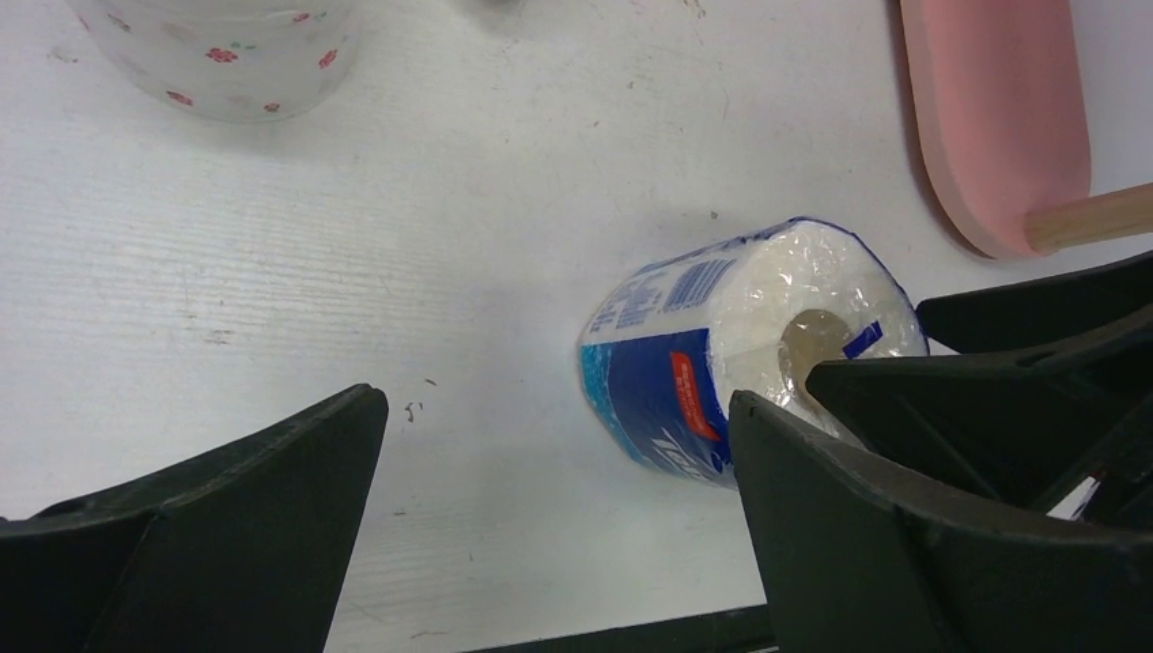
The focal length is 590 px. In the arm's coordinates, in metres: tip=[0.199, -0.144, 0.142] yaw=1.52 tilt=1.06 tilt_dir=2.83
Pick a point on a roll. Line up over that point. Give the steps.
Roll: pixel (782, 299)
Where the gripper would land: (441, 401)
Gap right in the picture ≈ 0.096 m
Gap up in the picture ≈ 0.037 m
Picture right, in the arm's axes = (cos(yaw), sin(yaw)) = (cos(1.52), sin(1.52)) = (0.051, 0.999)
Picture up, in the arm's axes = (-sin(yaw), cos(yaw)) = (-0.999, 0.051)
Move = gap right · picture right + gap up · picture up = 0.096 · (0.051, 0.999) + 0.037 · (-0.999, 0.051) = (-0.032, 0.098) m
Goal = tip + move = (0.199, -0.144) + (-0.032, 0.098) = (0.167, -0.046) m
Length of the move = √((-0.032)² + 0.098²) = 0.103 m
Lined up before the move (within 0.02 m)? 0.103 ≥ 0.02, so no
